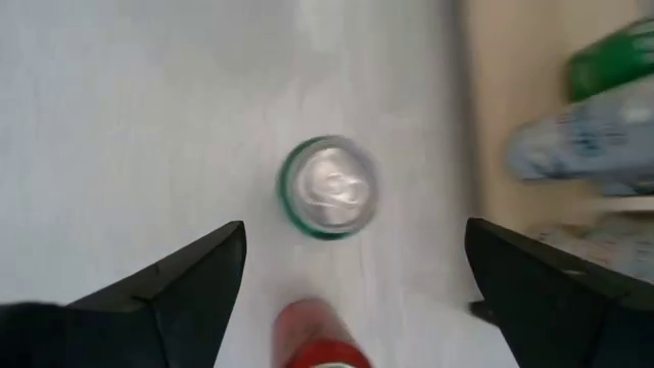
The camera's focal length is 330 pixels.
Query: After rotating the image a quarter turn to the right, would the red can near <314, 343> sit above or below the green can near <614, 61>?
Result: Above
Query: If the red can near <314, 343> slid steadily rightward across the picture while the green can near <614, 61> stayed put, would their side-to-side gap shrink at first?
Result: Yes
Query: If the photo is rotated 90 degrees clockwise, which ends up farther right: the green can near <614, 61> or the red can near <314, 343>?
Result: The green can
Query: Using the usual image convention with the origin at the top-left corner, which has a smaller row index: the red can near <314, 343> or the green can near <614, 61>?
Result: The green can
